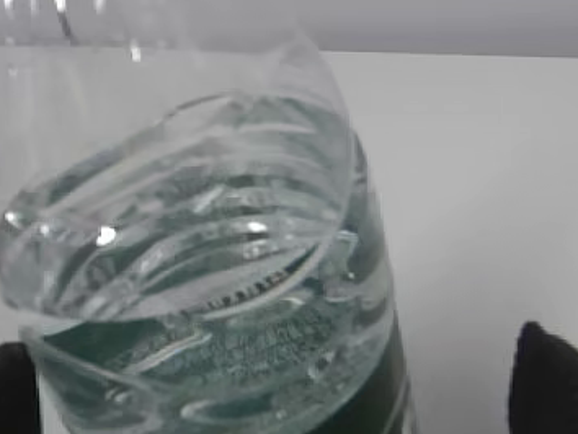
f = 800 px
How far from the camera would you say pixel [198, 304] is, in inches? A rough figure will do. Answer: 5 inches
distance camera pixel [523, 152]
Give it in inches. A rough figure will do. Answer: 13 inches
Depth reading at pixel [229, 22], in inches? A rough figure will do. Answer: 19 inches
